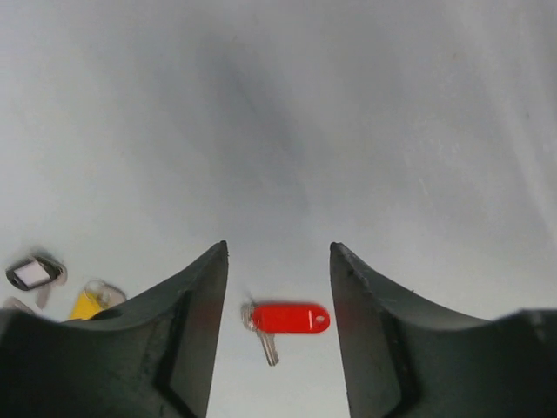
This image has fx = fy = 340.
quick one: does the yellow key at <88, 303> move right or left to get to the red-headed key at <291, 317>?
right
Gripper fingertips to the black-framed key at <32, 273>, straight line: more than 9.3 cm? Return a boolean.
true
